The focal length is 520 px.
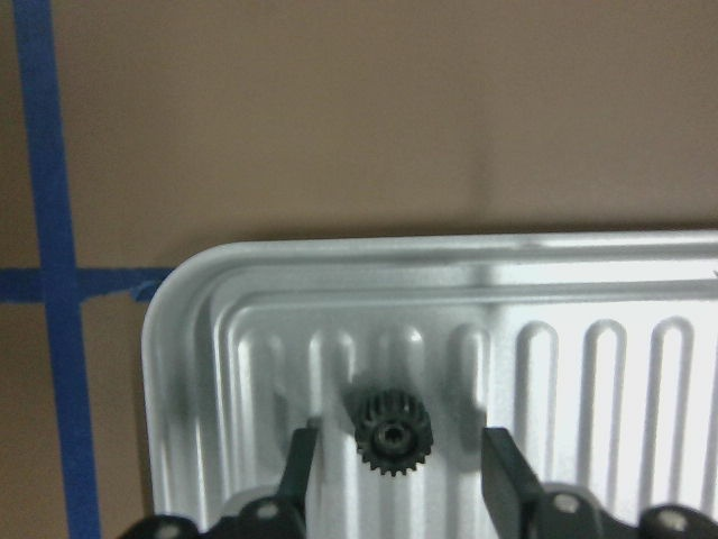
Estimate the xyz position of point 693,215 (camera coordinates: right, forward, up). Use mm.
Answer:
(95, 149, 16)

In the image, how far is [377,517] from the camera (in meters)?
0.16

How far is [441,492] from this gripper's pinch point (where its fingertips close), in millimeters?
15

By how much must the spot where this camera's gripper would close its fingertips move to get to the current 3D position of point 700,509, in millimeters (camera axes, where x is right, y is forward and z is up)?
(94, 1, -16)

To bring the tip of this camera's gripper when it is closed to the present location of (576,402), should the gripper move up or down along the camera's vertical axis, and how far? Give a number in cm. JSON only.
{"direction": "up", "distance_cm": 1.9}

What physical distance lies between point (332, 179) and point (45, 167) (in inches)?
3.07

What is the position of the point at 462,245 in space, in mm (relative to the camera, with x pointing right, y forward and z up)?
(28, 143, 7)

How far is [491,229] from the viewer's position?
147 millimetres

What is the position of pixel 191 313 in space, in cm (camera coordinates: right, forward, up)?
(-4.6, 14.3, -1.2)

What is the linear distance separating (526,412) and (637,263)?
0.05 m

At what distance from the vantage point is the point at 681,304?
150 mm

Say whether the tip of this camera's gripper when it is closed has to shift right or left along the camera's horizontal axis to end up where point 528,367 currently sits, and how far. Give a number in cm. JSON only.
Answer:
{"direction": "right", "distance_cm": 3.7}

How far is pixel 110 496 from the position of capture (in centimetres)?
15.9

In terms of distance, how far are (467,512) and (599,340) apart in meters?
0.07

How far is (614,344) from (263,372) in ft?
0.33

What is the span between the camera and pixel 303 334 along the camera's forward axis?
148 millimetres

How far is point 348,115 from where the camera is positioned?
14.1cm

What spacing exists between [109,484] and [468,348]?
11.6cm

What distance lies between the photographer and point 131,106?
0.14 metres

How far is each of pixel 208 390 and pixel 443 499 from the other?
0.254 ft

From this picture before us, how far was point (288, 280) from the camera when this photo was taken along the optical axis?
14.5 cm

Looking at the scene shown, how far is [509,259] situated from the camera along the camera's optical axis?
0.479 ft
